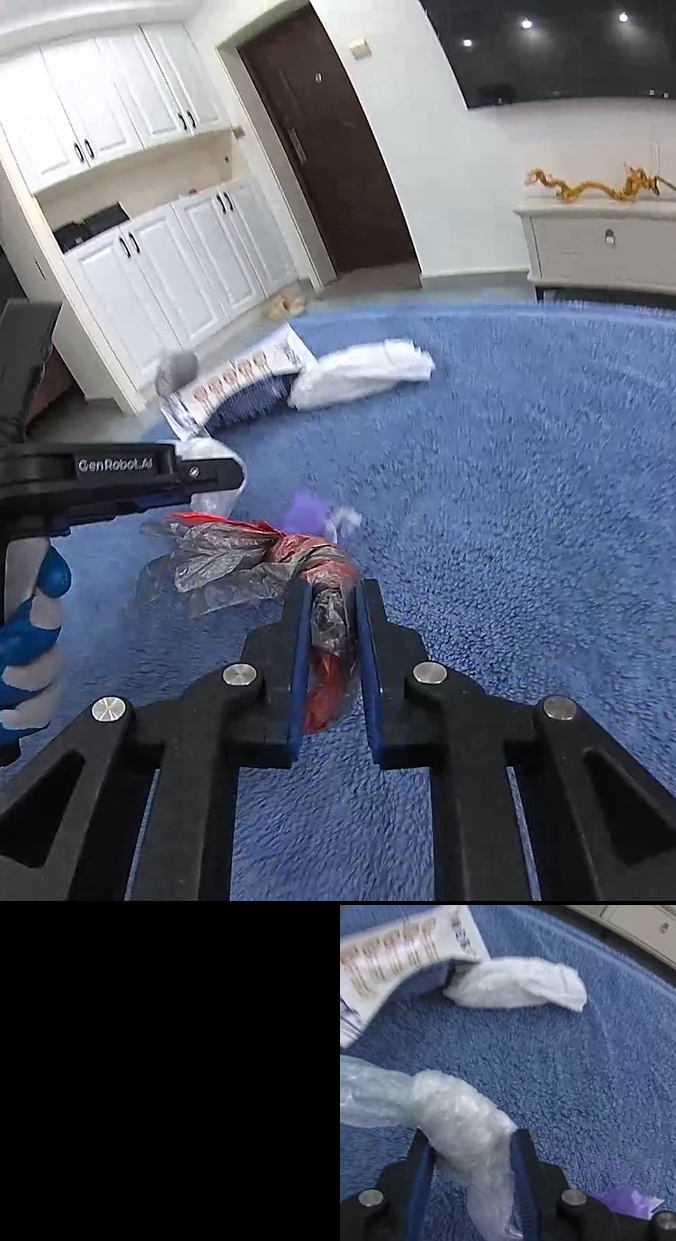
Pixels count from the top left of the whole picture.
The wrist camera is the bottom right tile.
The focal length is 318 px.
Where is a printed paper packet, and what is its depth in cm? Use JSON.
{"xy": [385, 960], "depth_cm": 16.6}
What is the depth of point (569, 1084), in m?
0.211
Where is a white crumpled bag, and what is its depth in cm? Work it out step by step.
Location: (519, 983)
Edge pixels: (514, 1008), (516, 956)
Apparent size = √((516 − 514)² + (1008 − 956)²) = 52 px
Actual size ≈ 3.8 cm
Distance = focal length × actual size ÷ apparent size = 318 × 3.8 ÷ 52 = 23.2 cm
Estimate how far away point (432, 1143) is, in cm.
10.7
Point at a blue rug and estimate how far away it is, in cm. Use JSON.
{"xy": [581, 1069], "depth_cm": 22.2}
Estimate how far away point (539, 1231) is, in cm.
7.1
